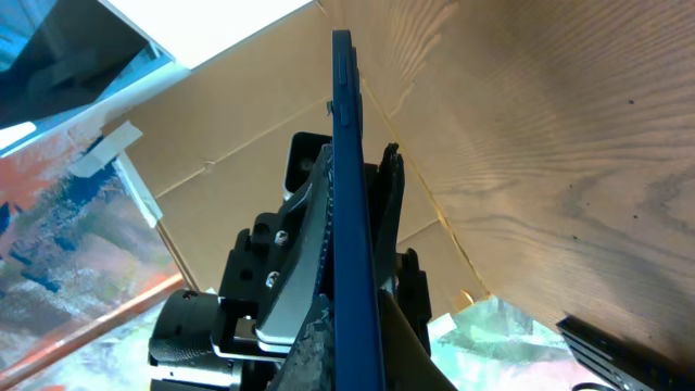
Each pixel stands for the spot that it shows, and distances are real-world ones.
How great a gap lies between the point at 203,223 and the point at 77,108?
0.403 metres

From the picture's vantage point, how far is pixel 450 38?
0.365 meters

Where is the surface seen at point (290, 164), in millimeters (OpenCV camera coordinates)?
(-32, -18, 210)

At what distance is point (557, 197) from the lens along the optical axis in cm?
33.8

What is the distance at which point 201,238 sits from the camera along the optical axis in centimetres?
81.2

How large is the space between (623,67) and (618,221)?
0.132 metres

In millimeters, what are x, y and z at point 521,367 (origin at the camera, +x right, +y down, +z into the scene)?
(434, 424, 854)

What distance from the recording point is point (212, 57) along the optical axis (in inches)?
32.26

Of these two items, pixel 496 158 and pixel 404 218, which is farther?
pixel 404 218

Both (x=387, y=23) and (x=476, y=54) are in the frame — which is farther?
(x=387, y=23)

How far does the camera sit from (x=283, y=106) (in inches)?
32.20

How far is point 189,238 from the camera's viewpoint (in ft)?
2.664

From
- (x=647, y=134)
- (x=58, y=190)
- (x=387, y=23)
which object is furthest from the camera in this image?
(x=58, y=190)

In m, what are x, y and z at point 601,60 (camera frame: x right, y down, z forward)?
(0.158, -0.082, 0.214)

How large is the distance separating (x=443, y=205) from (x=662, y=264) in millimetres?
519

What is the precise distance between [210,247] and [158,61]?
0.442 metres

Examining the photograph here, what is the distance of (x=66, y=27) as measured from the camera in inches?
25.64

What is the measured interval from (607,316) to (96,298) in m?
0.979

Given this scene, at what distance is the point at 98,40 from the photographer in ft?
2.335

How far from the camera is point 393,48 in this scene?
1.756ft

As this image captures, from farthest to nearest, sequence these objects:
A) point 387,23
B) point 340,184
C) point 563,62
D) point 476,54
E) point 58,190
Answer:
point 58,190, point 387,23, point 476,54, point 563,62, point 340,184

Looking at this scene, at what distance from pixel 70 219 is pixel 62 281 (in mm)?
147

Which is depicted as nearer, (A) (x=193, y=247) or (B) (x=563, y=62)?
(B) (x=563, y=62)
